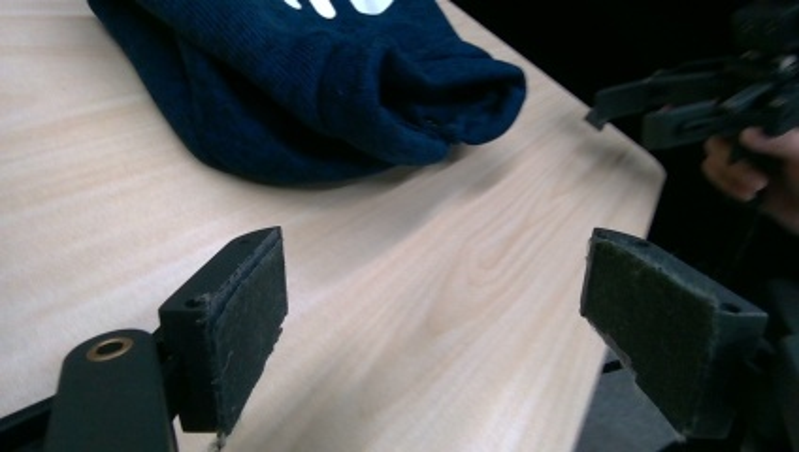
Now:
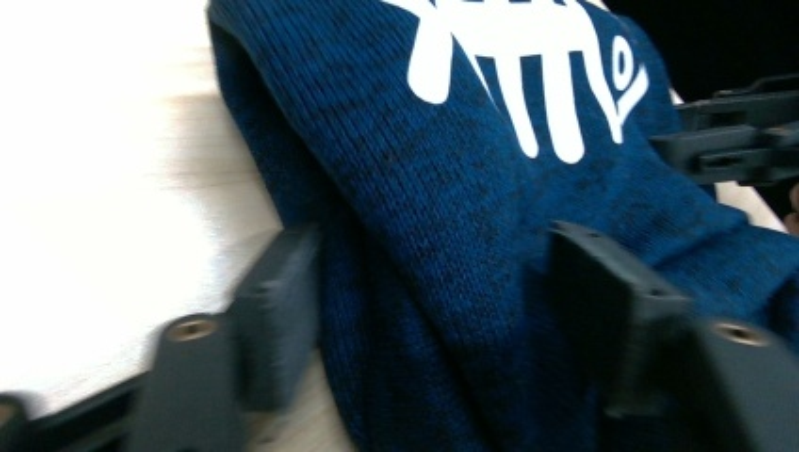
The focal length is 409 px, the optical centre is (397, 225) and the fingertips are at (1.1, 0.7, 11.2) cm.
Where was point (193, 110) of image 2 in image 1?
[64, 22]
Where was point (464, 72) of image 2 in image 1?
out of view
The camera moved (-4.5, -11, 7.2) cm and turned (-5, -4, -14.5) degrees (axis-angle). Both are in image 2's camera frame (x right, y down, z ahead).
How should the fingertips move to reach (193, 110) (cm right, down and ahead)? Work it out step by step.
In image 1: (64, 22)
Lens distortion: small
With the camera's turn undone = (64, 22) rotated by (5, 4, 14.5) degrees = (157, -89)
Shift in y = -89 - 110 = -199 px
Pixels from centre = -89 - 225 = -314 px
Depth = (focal length * move down - pixels from centre * move ahead) / shift = (409 * (-11) - (-314) * 7.2) / (-199) = (-4499 - (-2260.8)) / (-199) = -2238.2 / (-199) = 11.2 cm
Right of the camera = (x - centre x) * depth / focal length = (193 - 397) * 11.2 / 409 = -5.6 cm
Down from the camera = (y - centre y) * depth / focal length = (110 - 225) * 11.2 / 409 = -3.1 cm
Offset = (right, down, depth) - fingertips = (-5.6, -3.1, 11.2) - (1.1, 0.7, 11.2) = (-6.7, -3.8, 0.0) cm
Between the fingers? no
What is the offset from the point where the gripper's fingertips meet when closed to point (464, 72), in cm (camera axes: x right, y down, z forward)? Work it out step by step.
In image 1: out of view, so can't triangulate
Depth ≈ 8.0 cm
Right of the camera = (x - centre x) * depth / focal length = (464 - 397) * 8.0 / 409 = 1.3 cm
Down from the camera = (y - centre y) * depth / focal length = (72 - 225) * 8.0 / 409 = -3.0 cm
Offset = (right, down, depth) - fingertips = (1.3, -3.0, 8.0) - (1.1, 0.7, 11.2) = (0.2, -3.7, -3.2) cm
Between the fingers? no
